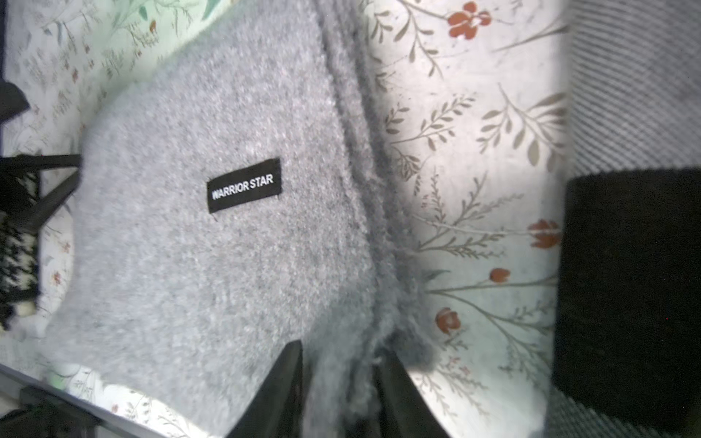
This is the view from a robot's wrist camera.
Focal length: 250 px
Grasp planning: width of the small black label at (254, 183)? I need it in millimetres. Around 17 millimetres
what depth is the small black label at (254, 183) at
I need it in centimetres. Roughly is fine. Around 13 centimetres
